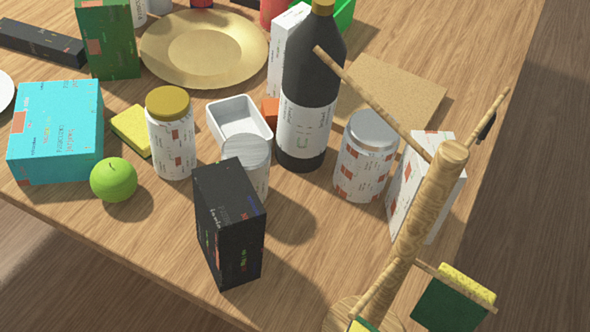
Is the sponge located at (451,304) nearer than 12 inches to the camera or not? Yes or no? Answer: No.
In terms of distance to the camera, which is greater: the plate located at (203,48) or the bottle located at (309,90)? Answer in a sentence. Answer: Depth comparison of the plate located at (203,48) and the bottle located at (309,90): the farther is the plate.
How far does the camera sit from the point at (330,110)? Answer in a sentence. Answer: Seen from the camera, the point at (330,110) lies at a depth of 32.2 inches.
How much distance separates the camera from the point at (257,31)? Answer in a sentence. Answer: The point at (257,31) appears at a camera distance of 44.1 inches.
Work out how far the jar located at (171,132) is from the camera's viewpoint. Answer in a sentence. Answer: From the lens, the jar located at (171,132) is about 30.8 inches away.
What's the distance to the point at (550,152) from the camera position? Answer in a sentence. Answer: Relative to the camera, the point at (550,152) sits at a depth of 73.7 inches.
